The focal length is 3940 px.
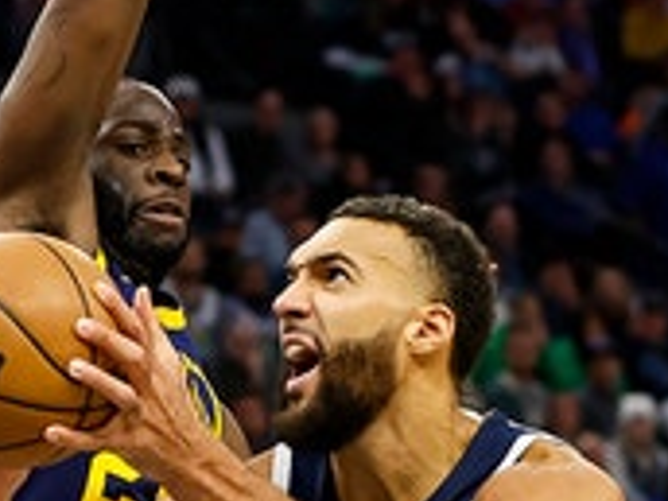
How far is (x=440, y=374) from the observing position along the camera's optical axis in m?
6.05

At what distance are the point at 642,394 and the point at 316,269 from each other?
14.8 m

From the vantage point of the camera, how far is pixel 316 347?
593 cm

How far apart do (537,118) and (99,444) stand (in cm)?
1829

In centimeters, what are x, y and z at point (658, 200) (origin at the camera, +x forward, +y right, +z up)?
(2353, 193, 30)

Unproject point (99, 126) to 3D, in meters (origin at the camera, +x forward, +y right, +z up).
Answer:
(6.52, -0.39, 0.21)

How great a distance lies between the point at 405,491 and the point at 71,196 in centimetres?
83

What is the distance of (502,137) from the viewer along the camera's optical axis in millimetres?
22990

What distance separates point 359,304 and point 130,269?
0.75 metres

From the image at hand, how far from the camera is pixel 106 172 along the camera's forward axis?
6591 millimetres

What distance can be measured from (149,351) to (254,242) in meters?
14.5

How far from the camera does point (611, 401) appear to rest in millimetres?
19576

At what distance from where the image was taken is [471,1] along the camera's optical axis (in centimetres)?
2472

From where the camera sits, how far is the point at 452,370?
6.09 meters

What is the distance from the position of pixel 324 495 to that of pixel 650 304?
621 inches

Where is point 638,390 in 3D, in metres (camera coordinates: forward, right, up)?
(20.73, 1.60, -0.73)

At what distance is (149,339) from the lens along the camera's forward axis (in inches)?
207

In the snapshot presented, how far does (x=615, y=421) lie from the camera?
19465 mm
